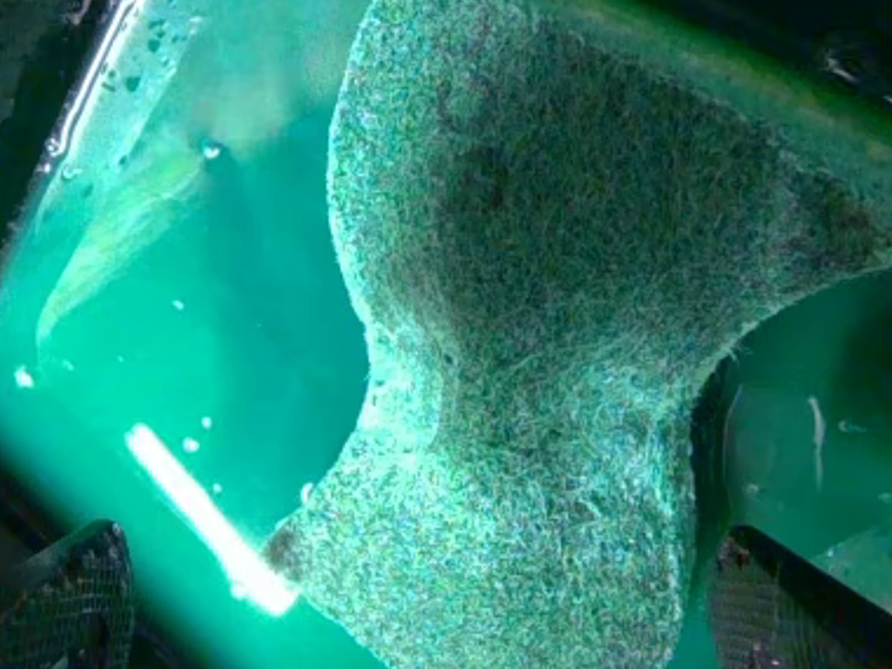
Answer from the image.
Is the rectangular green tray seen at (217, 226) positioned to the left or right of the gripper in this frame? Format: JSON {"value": "left"}
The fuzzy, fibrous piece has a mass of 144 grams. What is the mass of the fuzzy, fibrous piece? Its mass is 144 grams.
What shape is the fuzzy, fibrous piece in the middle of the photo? It has an irregular shape with curved sides that narrow to a waist in the middle.
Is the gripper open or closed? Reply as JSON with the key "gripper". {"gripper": "open"}
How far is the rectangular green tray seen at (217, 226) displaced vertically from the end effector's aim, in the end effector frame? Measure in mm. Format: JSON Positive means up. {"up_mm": 19}
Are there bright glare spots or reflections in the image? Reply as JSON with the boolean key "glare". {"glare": true}
